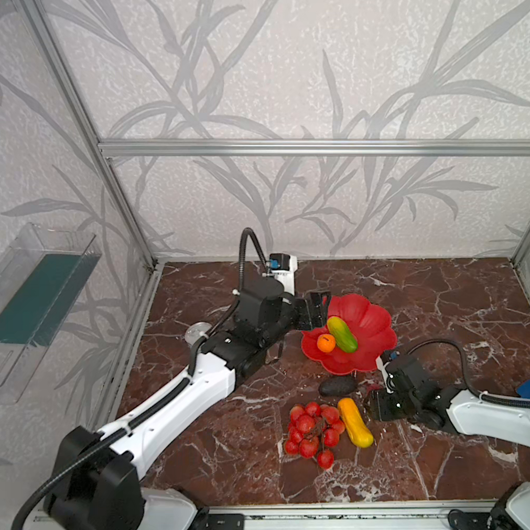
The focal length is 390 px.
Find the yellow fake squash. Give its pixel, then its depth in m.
(361, 434), 0.845 m
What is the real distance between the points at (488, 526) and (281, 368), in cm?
55.6
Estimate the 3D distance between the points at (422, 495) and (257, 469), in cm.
35.3
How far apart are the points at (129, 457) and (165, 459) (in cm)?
48.8
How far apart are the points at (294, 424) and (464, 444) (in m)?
0.392
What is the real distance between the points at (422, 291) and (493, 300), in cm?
20.7
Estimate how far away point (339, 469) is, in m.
0.836
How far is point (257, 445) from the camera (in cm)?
87.1
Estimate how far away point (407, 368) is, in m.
0.715
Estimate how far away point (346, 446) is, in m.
0.868
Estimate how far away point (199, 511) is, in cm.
65.4
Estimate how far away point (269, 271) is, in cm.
67.8
